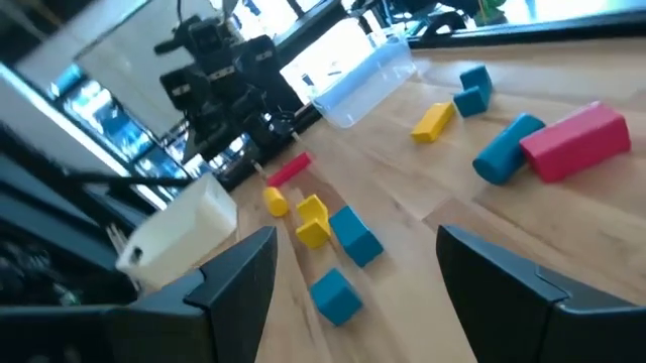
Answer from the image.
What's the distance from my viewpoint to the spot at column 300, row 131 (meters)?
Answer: 0.748 meters
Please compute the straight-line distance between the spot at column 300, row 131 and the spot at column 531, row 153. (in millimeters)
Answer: 551 millimeters
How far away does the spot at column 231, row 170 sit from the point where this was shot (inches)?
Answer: 30.3 inches
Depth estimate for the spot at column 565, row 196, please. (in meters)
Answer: 0.245 meters
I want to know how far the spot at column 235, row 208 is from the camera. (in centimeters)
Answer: 63.3 centimeters
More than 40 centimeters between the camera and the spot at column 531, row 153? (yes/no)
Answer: No
